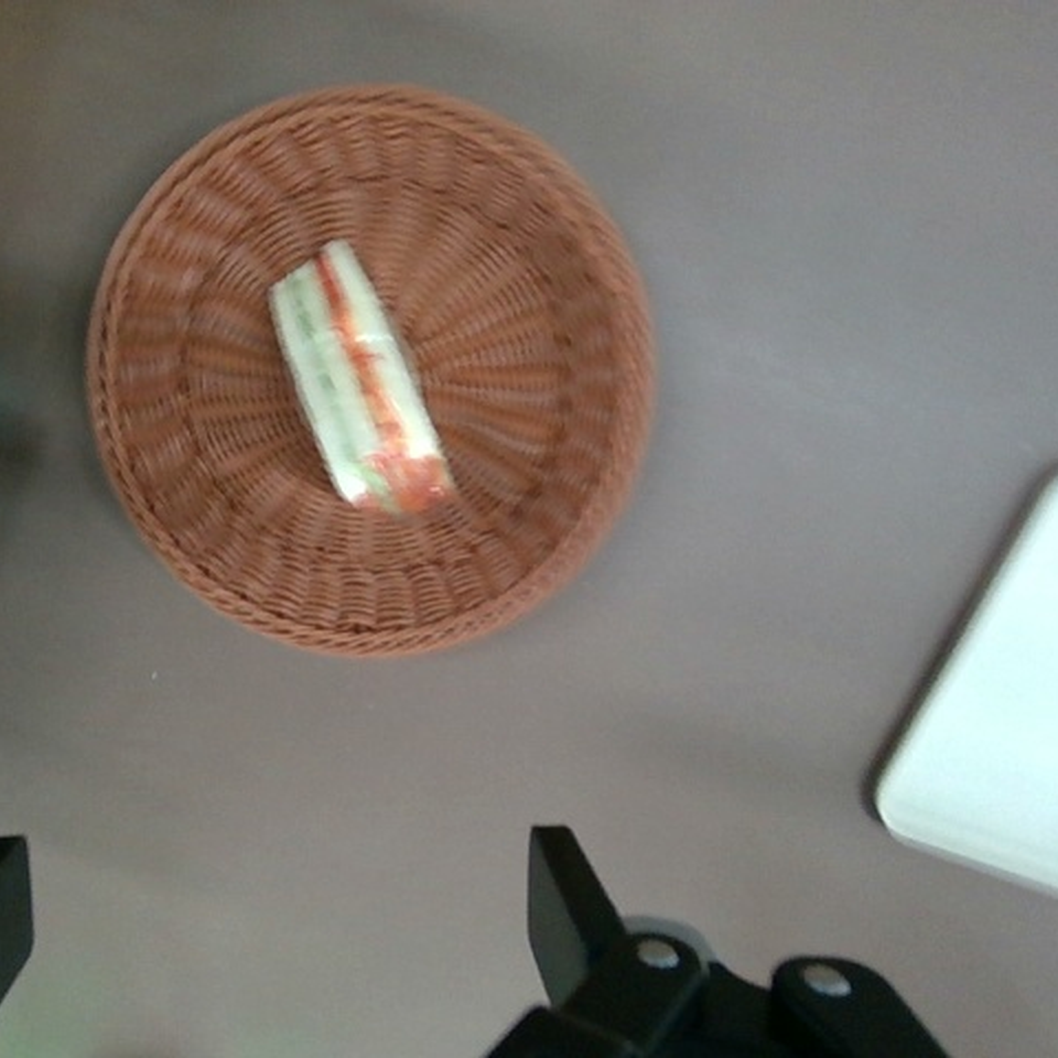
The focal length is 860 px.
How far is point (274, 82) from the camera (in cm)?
45.8
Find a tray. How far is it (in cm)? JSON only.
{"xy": [1019, 728], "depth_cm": 54.6}
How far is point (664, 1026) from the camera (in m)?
0.092
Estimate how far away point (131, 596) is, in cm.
53.4
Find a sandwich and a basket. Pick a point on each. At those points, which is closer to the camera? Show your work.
Sandwich: at (355, 382), depth ≈ 40.7 cm
Basket: at (569, 505), depth ≈ 47.6 cm
Compare the depths: 40.7 < 47.6
Closer to the camera: sandwich
